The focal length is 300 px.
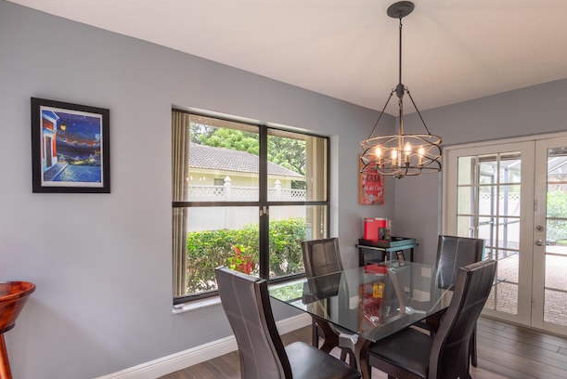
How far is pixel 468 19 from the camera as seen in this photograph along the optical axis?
74.6 inches

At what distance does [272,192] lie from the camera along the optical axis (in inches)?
121

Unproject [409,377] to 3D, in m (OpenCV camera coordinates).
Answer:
(0.67, 0.99, 1.57)

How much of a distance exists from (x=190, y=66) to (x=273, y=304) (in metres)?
2.25

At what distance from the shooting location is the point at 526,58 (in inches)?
94.6

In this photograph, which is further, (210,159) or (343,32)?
(210,159)

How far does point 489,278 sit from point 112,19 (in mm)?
2703

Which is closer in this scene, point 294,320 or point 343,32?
point 343,32

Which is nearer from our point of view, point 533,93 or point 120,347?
point 120,347

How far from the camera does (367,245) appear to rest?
355 cm

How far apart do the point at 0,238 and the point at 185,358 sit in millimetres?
1487

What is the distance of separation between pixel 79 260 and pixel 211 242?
0.98m

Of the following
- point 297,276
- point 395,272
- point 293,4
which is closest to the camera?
point 293,4

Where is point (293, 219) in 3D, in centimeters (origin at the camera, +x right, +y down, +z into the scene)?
(11, 33, 327)

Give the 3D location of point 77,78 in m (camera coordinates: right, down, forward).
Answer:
(-1.33, -0.72, 1.98)

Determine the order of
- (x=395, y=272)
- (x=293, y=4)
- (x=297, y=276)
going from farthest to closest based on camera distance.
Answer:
(x=297, y=276) → (x=395, y=272) → (x=293, y=4)

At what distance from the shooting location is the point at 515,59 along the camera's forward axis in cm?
244

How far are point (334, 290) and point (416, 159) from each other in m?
2.53

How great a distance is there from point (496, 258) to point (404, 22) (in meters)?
2.83

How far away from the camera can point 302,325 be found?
313 centimetres

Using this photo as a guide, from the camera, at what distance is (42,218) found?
187 centimetres

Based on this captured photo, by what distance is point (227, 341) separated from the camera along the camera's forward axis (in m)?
2.61

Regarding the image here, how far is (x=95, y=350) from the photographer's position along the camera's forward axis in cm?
202
